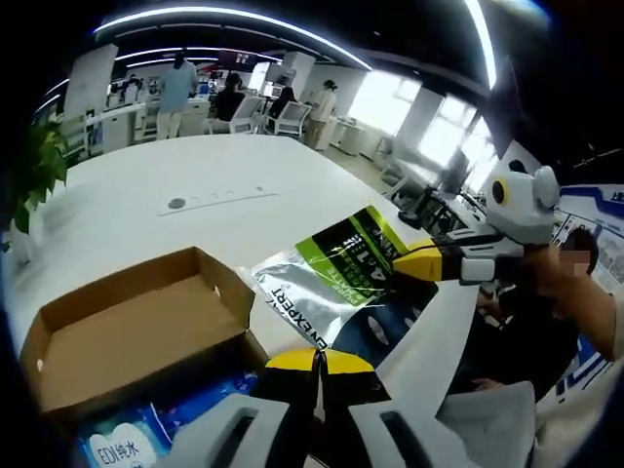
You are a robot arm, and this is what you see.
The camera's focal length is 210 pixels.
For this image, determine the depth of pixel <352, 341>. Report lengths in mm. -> 140 millimeters.
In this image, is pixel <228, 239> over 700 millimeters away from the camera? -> No.
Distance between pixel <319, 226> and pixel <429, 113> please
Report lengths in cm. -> Close to 460.1 centimeters.
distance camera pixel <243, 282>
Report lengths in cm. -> I'd say 16.3 centimeters.
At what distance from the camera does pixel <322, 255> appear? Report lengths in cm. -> 17.3 centimeters from the camera.
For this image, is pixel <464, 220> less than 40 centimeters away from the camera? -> No.
